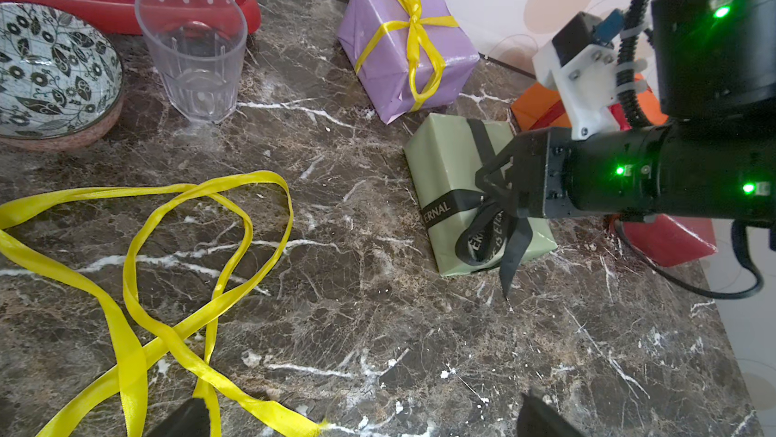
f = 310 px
**Determine the axial distance between the fingertips and the olive green box at (440, 150). Use m. Leave out the unit.**
0.30

**What planar move lines the claw up with the patterned bowl at (21, 69), no forward motion? Use m. Leave out the unit. Count right and down as positive.**
-0.29, -0.09

**For a straight-on approach to the olive green box at (440, 150), what lateral and vertical repositioning does the gripper need first? Use m. Leave out the unit. Use signs: + is right and down.**
+0.09, -0.01

**To center the gripper on the yellow ribbon at (123, 380), go left or right?**
left

